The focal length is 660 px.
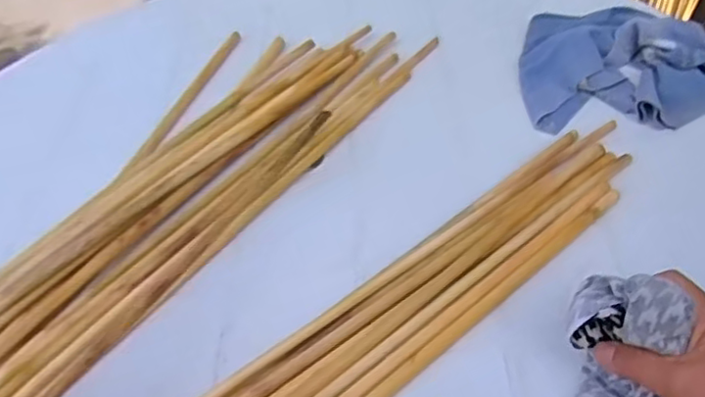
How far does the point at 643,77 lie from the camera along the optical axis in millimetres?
612

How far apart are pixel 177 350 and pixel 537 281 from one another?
0.261 m

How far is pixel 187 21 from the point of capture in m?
0.858

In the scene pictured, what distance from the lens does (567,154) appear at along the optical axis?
0.546 meters

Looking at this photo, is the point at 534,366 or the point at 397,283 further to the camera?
the point at 397,283

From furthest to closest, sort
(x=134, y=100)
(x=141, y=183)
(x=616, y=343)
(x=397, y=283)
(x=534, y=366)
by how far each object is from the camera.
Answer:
(x=134, y=100) → (x=141, y=183) → (x=397, y=283) → (x=534, y=366) → (x=616, y=343)

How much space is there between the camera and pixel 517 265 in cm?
47.6

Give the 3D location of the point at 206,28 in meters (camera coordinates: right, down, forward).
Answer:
(-0.159, -0.193, 0.839)

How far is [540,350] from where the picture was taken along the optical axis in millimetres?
421

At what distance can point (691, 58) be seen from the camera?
590 mm

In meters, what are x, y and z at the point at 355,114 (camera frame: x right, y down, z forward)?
(0.009, -0.080, 0.659)

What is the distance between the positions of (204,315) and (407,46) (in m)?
0.379

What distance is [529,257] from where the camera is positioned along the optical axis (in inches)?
18.86

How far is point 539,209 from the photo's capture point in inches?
20.13

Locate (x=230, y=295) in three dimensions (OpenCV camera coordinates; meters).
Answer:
(-0.087, 0.075, 0.521)

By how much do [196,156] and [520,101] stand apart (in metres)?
0.304

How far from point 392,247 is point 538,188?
0.129 m

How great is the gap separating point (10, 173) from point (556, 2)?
591mm

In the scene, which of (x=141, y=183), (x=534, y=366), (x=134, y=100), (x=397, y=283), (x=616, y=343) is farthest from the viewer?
(x=134, y=100)

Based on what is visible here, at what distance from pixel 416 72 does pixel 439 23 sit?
0.343 feet

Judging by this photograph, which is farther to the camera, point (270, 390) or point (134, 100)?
point (134, 100)

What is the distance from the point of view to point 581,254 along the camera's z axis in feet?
1.546

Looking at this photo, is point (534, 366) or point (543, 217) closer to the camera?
point (534, 366)
